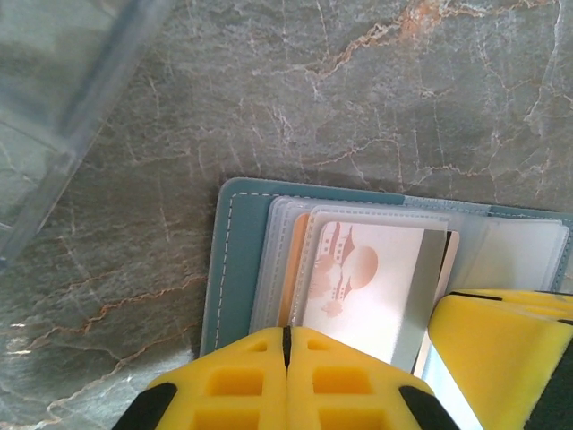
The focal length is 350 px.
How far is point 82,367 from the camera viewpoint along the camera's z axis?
0.086m

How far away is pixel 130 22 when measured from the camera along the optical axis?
72mm

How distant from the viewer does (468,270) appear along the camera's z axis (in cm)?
12.5

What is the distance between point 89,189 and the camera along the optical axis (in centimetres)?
7.7

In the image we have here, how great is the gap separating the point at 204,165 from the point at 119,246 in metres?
0.028

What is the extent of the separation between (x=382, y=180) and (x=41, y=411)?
0.359 feet

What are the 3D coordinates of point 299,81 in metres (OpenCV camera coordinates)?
(0.004, -0.034, 0.090)

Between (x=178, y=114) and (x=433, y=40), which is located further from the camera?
(x=433, y=40)

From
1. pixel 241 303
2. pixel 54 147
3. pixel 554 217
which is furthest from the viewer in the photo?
pixel 554 217

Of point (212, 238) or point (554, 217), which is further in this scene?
point (554, 217)

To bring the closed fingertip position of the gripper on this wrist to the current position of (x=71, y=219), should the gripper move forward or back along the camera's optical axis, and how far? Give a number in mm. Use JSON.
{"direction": "back", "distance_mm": 17}

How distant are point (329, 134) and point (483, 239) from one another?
0.240 ft

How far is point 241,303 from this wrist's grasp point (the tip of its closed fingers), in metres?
0.017

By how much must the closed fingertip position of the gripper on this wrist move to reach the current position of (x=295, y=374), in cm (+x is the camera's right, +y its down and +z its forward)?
(0.1, -0.5, -2.7)

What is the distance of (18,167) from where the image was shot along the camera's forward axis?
0.231 ft

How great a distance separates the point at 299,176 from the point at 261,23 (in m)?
0.039

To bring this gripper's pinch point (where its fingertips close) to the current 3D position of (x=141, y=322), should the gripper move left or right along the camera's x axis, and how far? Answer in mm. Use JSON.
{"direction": "left", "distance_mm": 37}

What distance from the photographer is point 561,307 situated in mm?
105

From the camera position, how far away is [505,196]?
5.28 inches

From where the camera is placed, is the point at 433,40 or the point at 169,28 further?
the point at 433,40

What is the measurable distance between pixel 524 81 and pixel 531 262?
7.3 cm

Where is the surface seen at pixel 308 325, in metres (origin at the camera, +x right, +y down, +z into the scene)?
(0.007, 0.031, 0.098)

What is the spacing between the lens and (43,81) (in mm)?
69

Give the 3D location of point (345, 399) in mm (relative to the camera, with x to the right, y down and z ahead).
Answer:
(11, 31, 59)

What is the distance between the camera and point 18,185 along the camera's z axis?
0.234ft

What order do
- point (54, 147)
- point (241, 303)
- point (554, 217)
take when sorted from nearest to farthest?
1. point (54, 147)
2. point (241, 303)
3. point (554, 217)
